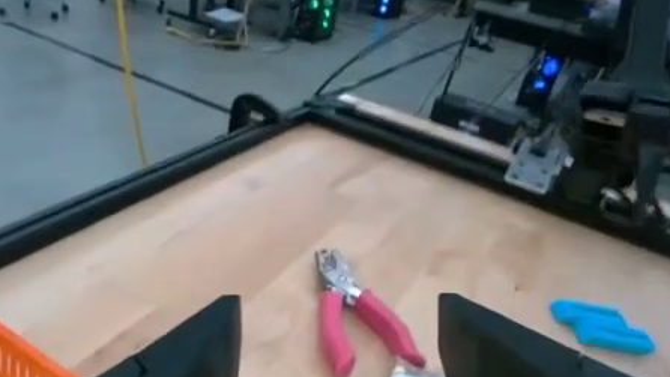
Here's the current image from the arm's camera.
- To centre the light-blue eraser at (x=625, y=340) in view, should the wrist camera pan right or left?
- Right
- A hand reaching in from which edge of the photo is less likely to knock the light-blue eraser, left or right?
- Left
